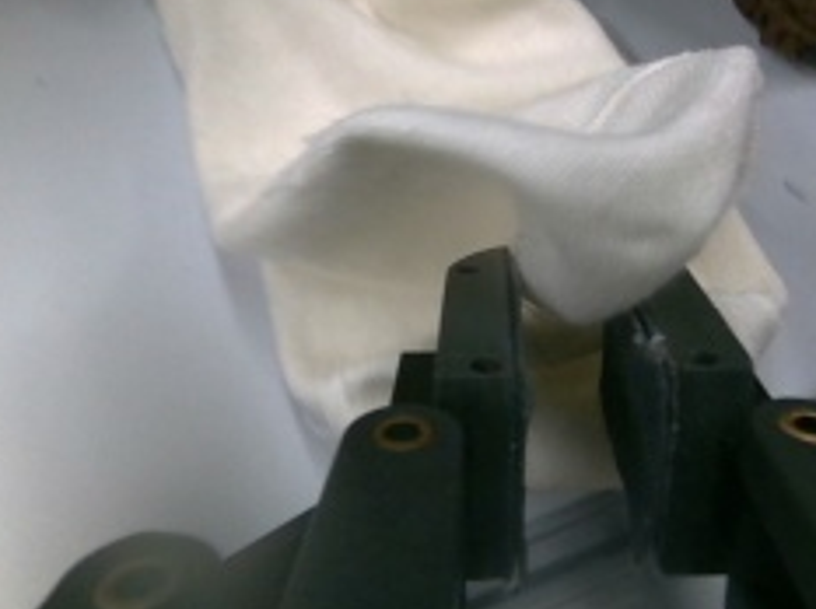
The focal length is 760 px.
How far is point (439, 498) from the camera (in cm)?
6.0
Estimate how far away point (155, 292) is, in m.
0.137
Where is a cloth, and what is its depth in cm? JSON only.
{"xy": [453, 145], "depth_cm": 9.3}
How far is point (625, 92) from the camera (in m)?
0.098
